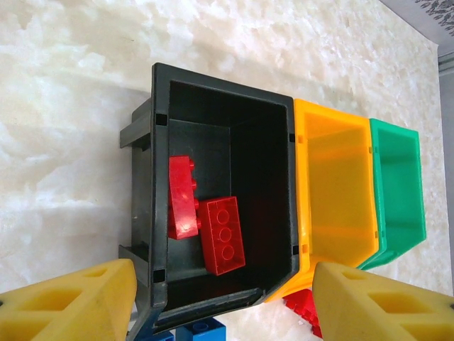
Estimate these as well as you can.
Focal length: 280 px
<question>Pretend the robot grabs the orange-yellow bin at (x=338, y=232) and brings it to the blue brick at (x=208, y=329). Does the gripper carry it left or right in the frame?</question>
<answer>left</answer>
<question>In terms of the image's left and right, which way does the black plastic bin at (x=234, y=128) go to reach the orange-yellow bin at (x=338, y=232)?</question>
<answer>right</answer>
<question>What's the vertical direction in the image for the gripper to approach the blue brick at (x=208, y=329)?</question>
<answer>down</answer>
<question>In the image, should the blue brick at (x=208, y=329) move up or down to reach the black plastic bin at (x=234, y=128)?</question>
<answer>up</answer>
